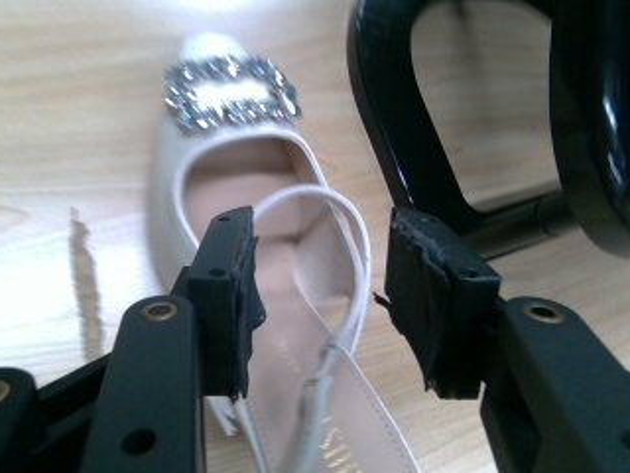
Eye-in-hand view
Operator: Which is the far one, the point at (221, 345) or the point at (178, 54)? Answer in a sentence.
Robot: That's the point at (178, 54).
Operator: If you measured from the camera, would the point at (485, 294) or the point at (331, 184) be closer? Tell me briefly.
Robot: The point at (485, 294), it seems.
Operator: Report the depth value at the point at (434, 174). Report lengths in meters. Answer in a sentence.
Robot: The depth is 0.255 metres.
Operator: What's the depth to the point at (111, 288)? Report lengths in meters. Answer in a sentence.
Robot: The point at (111, 288) sits about 0.182 metres away.
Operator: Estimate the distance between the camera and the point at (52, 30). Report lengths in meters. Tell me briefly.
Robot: Roughly 0.203 metres from the viewpoint.
